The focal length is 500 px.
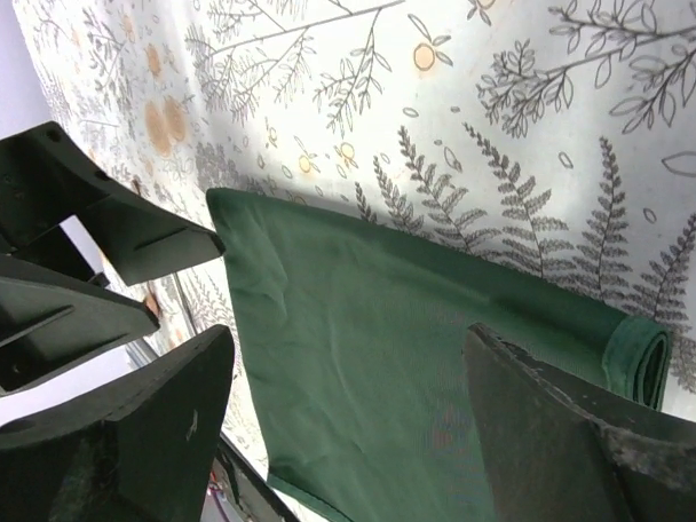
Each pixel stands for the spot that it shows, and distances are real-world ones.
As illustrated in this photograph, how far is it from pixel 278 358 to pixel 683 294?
0.241 m

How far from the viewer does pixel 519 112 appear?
14.1 cm

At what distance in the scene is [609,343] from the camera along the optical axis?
13.4 centimetres

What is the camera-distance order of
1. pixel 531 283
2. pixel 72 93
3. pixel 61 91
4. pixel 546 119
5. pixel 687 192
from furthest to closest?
pixel 61 91 → pixel 72 93 → pixel 531 283 → pixel 546 119 → pixel 687 192

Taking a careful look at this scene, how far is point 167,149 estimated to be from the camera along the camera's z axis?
361mm

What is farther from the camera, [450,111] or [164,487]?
[450,111]

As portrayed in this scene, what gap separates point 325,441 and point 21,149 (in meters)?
0.245

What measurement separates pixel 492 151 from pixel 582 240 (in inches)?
1.48

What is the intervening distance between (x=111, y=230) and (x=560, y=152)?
0.771 ft

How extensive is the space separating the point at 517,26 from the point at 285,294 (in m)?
0.188

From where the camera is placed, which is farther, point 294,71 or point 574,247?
point 294,71

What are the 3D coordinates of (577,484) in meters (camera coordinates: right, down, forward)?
(0.035, 0.034, 0.074)

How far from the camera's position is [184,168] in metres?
0.349

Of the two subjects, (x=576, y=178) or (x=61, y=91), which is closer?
(x=576, y=178)

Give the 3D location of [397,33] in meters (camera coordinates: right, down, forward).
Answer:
(0.016, -0.075, 0.164)

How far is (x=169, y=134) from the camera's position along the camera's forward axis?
349mm

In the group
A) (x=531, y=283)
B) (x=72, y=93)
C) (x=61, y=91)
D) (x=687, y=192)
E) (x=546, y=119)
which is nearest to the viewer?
(x=687, y=192)

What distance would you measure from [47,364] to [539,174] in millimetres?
218

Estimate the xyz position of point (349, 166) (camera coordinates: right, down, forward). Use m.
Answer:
(0.001, -0.039, 0.208)

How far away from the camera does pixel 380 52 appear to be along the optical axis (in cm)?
17.2

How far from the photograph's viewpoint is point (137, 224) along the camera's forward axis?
26.9 cm

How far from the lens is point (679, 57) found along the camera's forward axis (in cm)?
10.7

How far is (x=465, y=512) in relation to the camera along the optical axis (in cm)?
22.8
